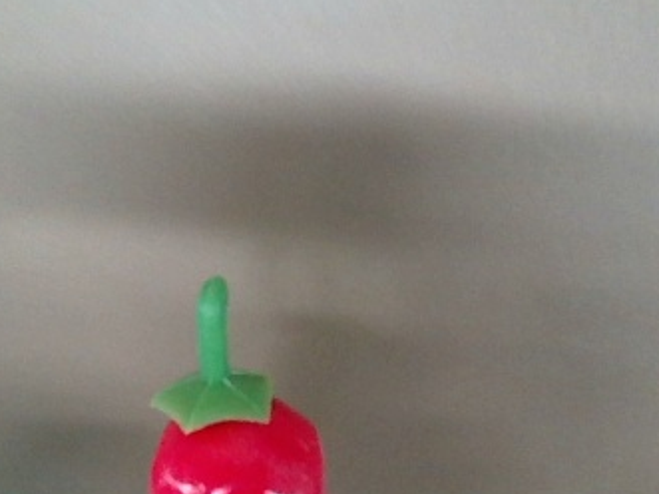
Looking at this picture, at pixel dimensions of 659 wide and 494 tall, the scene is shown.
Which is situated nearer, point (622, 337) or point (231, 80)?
point (231, 80)

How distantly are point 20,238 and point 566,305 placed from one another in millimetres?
137

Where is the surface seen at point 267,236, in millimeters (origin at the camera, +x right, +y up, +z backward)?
(-15, 3, -189)

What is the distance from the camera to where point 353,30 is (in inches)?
6.94

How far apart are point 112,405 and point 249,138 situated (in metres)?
0.079

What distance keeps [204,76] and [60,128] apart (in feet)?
0.118

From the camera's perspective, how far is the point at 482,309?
0.645 feet

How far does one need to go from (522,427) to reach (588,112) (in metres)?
0.083

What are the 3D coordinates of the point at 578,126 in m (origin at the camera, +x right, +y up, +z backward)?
(0.058, 0.028, -0.185)

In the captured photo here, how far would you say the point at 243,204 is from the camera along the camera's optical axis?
0.186 meters

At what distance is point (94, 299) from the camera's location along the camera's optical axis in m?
0.191

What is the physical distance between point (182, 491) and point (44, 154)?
0.094 m

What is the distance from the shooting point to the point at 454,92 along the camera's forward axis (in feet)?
0.595

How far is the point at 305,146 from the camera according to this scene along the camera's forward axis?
0.601 ft

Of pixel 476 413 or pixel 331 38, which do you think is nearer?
pixel 331 38

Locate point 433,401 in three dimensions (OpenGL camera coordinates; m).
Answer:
(0.027, -0.041, -0.203)

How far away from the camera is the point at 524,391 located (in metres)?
0.204

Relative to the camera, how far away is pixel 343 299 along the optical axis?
0.637 ft

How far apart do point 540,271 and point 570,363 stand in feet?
0.089

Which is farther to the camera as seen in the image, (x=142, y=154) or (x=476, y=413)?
(x=476, y=413)

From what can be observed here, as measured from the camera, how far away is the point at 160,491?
12.7 centimetres
